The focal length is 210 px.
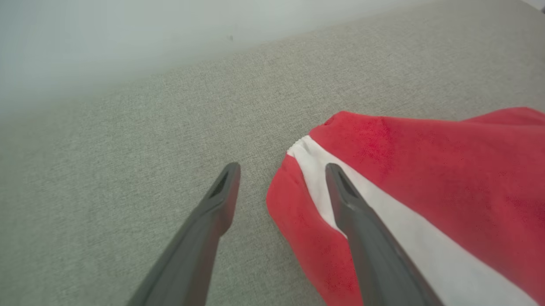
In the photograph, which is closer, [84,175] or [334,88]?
[84,175]

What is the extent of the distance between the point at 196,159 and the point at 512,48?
0.44 meters

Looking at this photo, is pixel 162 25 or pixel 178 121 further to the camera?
pixel 162 25

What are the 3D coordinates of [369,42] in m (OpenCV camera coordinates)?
(0.121, -0.138, 0.265)

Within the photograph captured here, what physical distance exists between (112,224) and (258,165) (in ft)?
0.37

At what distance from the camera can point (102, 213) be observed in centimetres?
15.0

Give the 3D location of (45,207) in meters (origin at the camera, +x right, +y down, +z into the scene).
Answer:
(-0.168, 0.040, 0.152)

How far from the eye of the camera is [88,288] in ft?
0.41

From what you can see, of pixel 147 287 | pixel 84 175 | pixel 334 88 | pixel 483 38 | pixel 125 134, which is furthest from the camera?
pixel 483 38

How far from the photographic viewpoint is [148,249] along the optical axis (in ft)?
0.46

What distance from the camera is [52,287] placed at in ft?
0.41

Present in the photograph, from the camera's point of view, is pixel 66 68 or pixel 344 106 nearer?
pixel 344 106

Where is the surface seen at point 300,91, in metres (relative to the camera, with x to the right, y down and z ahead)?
(0.029, -0.062, 0.217)

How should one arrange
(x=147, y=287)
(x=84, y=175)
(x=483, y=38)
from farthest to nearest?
(x=483, y=38)
(x=84, y=175)
(x=147, y=287)

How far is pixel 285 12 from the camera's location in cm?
40.7

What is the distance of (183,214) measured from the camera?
0.496 ft

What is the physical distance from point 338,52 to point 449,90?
5.00 inches

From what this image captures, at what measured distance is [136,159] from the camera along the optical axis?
0.17 metres

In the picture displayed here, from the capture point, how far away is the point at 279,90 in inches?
8.55

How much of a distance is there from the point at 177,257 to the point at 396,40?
330mm

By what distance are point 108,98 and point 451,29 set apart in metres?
0.44

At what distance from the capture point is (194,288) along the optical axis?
0.194ft
